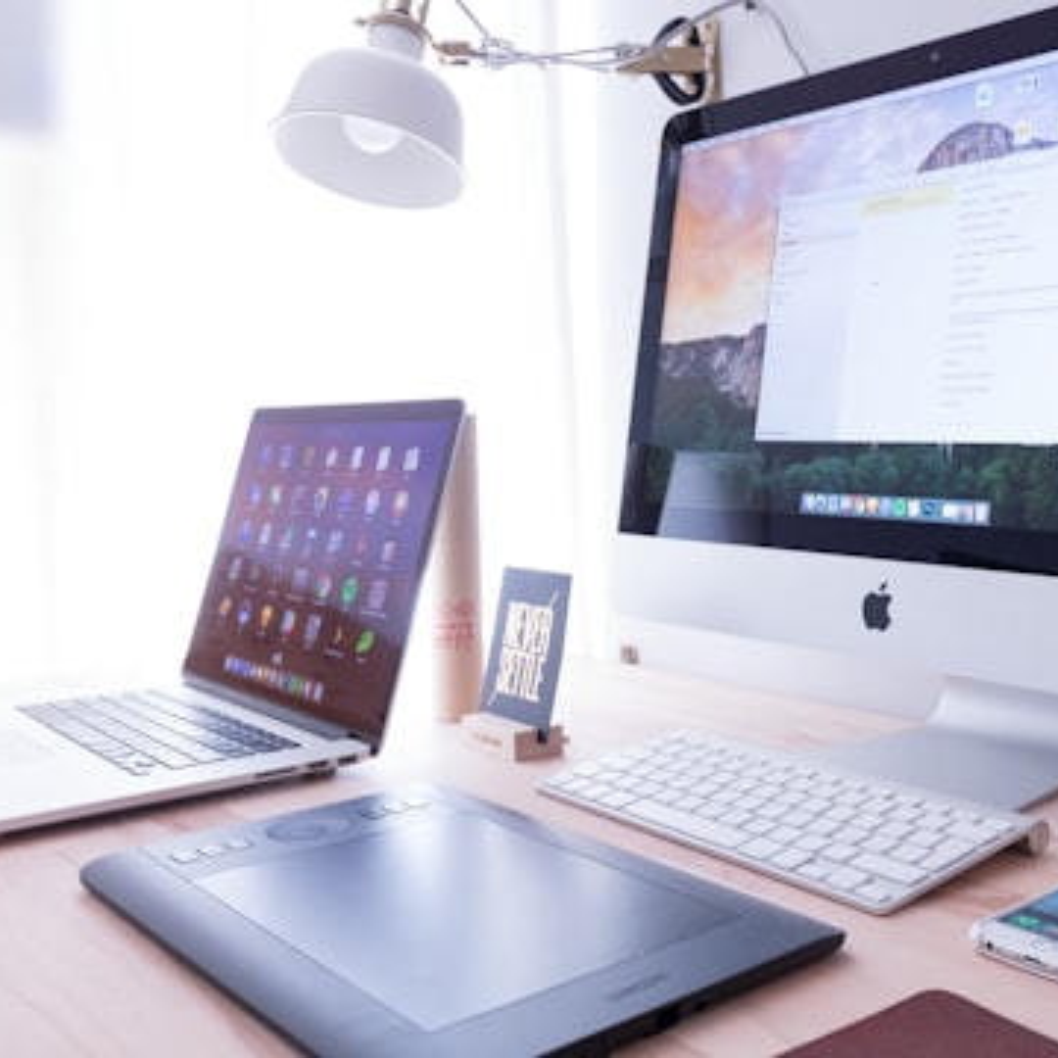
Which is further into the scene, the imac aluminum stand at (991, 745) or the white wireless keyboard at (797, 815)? The imac aluminum stand
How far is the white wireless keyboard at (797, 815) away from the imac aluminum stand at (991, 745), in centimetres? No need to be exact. ~20 cm
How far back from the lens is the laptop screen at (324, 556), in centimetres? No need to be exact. ~108 cm
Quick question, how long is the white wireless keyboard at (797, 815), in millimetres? ~262 mm
